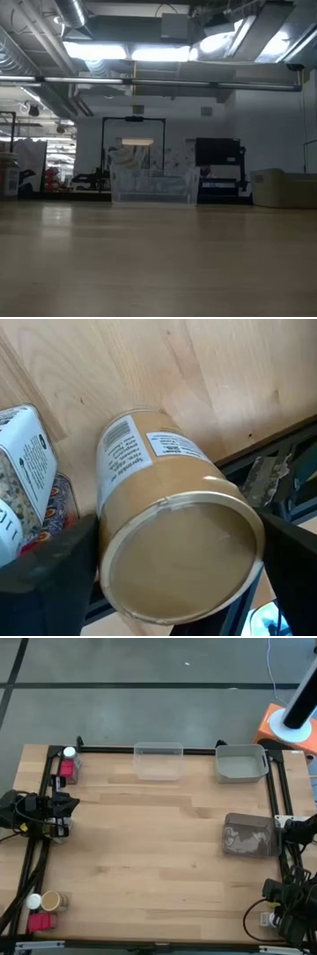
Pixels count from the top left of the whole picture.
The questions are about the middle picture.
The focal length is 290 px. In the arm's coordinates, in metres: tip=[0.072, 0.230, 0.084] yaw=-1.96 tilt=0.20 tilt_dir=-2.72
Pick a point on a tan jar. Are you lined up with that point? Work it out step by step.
Tan jar: at (158, 486)
Where the gripper would land: (184, 528)
Gap right in the picture: about -0.012 m
Gap up in the picture: about 0.024 m
Picture right, in the arm's axes = (cos(yaw), sin(yaw)) = (cos(-1.96), sin(-1.96)) = (-0.379, -0.925)
Picture up, in the arm's axes = (-sin(yaw), cos(yaw)) = (0.925, -0.379)
Move = gap right * picture right + gap up * picture up = -0.012 * (-0.379, -0.925) + 0.024 * (0.925, -0.379) = (0.027, 0.002) m
Target = tip + move = (0.072, 0.230) + (0.027, 0.002) = (0.099, 0.232) m
Distance to move = sqrt(0.027^2 + 0.002^2) = 0.027 m
Lined up (within 0.02 m)? 0.027 >= 0.02, so no
